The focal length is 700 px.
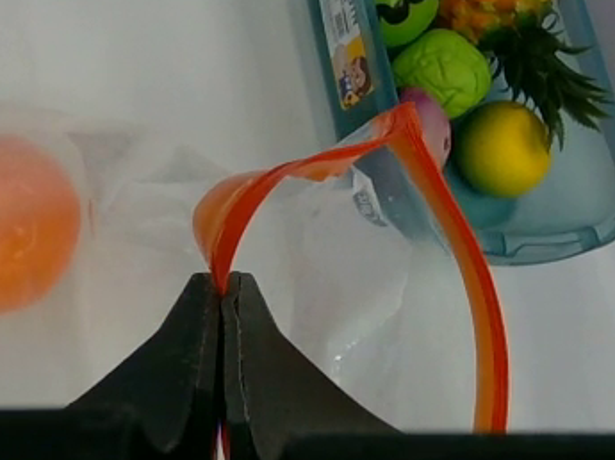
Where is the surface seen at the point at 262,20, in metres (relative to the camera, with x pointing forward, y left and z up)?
(0.508, 0.033, 0.154)

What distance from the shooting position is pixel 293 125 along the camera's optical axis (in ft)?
1.630

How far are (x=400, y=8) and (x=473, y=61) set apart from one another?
2.87 inches

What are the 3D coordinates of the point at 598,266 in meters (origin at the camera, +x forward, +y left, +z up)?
(0.659, -0.257, -0.032)

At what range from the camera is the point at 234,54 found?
48.4 centimetres

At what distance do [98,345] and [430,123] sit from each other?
260mm

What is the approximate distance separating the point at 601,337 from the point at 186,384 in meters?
0.612

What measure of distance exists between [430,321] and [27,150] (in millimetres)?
310

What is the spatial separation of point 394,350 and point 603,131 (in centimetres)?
25.2

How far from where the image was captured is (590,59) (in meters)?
0.589

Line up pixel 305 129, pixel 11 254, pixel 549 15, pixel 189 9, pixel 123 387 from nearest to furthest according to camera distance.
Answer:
pixel 123 387 < pixel 11 254 < pixel 189 9 < pixel 305 129 < pixel 549 15

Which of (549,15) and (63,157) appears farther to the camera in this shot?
(549,15)

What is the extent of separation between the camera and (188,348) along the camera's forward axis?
0.099 metres

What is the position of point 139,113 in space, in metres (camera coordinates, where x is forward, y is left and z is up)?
(0.429, 0.106, 0.074)

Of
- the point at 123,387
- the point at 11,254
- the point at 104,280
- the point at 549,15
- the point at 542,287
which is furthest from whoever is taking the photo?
the point at 542,287

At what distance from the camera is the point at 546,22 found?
598 millimetres

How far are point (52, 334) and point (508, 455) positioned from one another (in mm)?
363

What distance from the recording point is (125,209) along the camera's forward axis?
407 millimetres

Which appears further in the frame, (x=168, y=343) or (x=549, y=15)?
(x=549, y=15)

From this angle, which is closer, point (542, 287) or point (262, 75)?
point (262, 75)

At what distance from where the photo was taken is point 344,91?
49.2cm

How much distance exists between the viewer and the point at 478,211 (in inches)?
22.75

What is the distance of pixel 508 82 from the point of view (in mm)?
554
